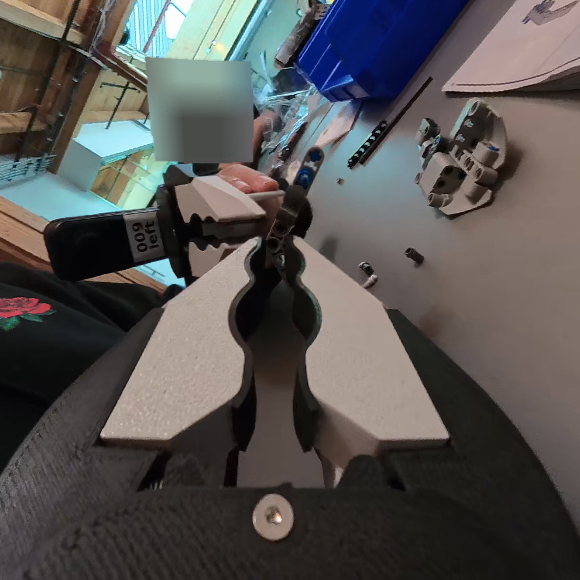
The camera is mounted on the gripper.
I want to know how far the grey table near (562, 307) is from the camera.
122 millimeters
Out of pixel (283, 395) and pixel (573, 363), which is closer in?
Pixel (573, 363)
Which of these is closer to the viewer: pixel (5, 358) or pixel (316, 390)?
Pixel (316, 390)
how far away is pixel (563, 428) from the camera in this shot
105 millimeters
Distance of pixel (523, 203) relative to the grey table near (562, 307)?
58 millimeters
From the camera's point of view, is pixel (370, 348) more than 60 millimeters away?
Yes
